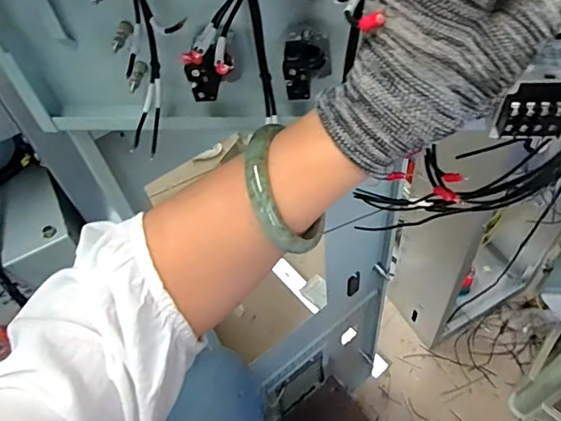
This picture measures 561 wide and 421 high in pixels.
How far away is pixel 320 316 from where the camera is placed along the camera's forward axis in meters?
1.121

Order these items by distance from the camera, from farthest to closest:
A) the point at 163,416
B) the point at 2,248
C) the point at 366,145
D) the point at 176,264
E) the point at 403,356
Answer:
1. the point at 403,356
2. the point at 2,248
3. the point at 163,416
4. the point at 176,264
5. the point at 366,145

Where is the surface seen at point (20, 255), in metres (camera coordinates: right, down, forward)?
(-0.264, 0.045, 0.499)

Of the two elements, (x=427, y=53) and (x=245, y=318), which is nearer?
(x=427, y=53)

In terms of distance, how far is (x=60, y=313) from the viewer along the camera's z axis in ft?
0.942

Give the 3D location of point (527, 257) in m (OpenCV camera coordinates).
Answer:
(0.881, 0.166, 1.736)

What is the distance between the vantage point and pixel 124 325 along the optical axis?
10.36 inches

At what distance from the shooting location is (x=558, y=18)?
0.595 ft

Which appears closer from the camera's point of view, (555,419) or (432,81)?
(432,81)

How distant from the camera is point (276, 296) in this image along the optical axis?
6.185ft

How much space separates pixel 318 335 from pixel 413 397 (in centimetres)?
74.3

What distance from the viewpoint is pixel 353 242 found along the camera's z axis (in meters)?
1.017

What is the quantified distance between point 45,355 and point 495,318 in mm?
1831

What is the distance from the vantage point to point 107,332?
270 mm

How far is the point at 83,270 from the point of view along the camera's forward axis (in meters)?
0.281

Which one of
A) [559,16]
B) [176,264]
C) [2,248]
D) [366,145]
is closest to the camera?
[559,16]

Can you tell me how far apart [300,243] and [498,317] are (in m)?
1.782

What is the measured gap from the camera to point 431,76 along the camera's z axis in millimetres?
190

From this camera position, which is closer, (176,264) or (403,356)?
(176,264)

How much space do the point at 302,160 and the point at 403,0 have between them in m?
0.090

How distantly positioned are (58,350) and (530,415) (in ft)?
5.481

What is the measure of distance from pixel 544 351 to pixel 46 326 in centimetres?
171.0

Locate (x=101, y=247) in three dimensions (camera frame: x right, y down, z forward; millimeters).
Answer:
(-100, 20, 275)
